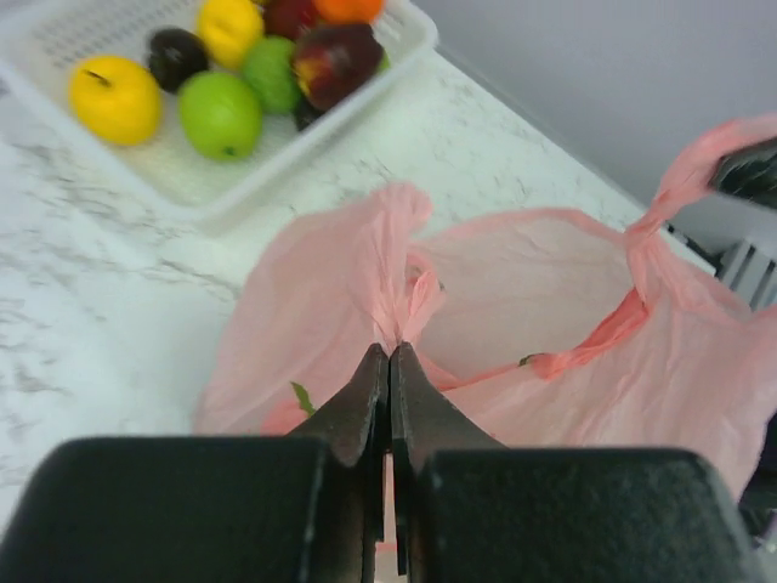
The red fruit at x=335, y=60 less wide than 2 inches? No
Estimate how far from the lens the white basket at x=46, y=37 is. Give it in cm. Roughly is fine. 42
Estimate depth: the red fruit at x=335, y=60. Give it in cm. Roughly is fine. 42
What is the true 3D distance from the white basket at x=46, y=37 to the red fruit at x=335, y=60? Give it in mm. 261
